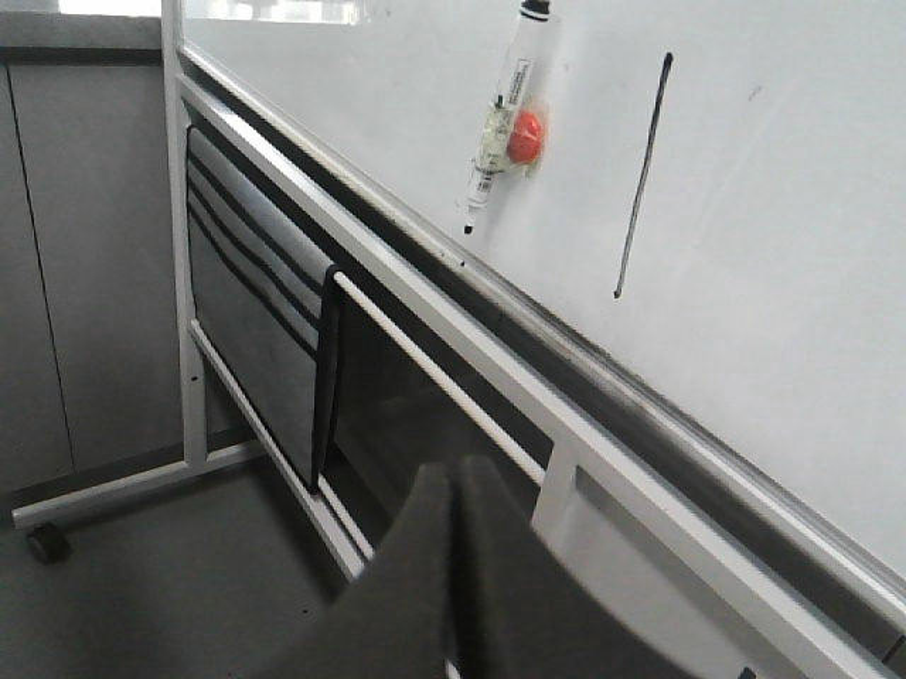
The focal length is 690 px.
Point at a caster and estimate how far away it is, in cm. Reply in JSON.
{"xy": [50, 541], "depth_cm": 119.0}
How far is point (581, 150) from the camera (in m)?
0.36
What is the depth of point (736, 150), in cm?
29.1
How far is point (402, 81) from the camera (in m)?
0.49
